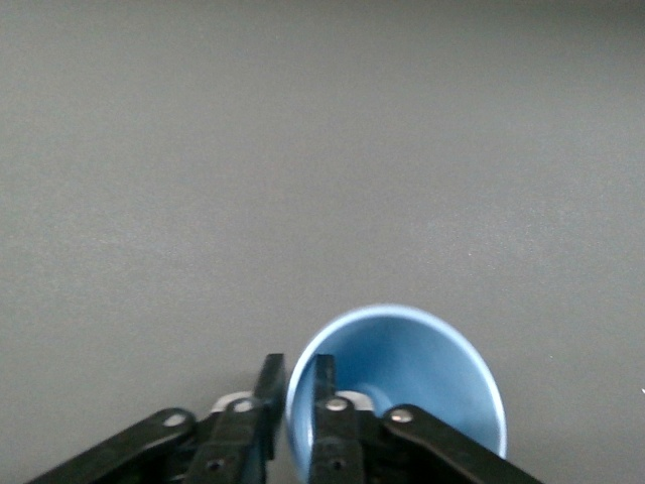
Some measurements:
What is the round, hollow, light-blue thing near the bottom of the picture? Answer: It looks like a cup, seen through its open rim.
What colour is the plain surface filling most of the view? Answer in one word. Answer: Grey
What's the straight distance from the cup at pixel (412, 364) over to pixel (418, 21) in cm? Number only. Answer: 27.9
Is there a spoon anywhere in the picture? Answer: No, there is no spoon in view.
